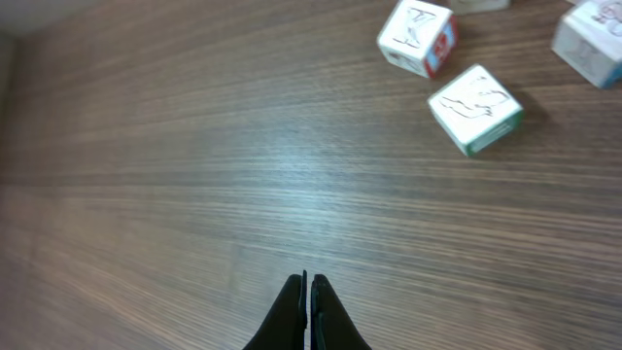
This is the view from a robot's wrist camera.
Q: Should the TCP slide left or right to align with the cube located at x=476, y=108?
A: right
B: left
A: A
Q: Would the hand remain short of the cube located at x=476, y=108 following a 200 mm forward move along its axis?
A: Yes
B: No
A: B
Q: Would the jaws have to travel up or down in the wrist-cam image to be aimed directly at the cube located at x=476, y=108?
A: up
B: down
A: A
